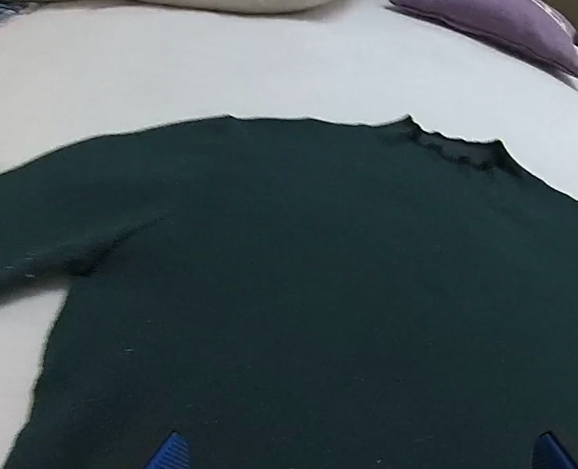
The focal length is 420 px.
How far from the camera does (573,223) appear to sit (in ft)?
0.998

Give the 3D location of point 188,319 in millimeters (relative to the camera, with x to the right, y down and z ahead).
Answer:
(-49, 39, 193)

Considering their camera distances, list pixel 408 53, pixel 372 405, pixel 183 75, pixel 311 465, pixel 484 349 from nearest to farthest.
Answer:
1. pixel 311 465
2. pixel 372 405
3. pixel 484 349
4. pixel 183 75
5. pixel 408 53

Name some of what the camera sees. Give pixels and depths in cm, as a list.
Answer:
- dark green long-sleeved sweater (359,328): 20.1 cm
- white bed (154,61): 42.7 cm
- purple pillow (488,10): 66.6 cm

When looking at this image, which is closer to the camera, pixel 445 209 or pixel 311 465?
pixel 311 465

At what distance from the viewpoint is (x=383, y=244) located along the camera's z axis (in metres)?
0.245

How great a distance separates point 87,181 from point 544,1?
2837mm

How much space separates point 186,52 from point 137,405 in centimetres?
41.1

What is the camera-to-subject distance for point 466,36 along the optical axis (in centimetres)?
71.8

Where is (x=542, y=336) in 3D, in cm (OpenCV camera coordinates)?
(14.9, 5.7, 21.0)

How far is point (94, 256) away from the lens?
0.214m

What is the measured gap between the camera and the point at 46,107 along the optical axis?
0.349 metres

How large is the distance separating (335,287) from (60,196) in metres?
0.186

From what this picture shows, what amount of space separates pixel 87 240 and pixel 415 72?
43.8 cm

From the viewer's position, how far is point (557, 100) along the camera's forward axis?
55.8cm

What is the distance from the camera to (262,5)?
21.96 inches

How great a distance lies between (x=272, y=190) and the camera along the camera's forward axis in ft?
0.871

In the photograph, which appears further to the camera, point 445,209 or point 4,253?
point 445,209
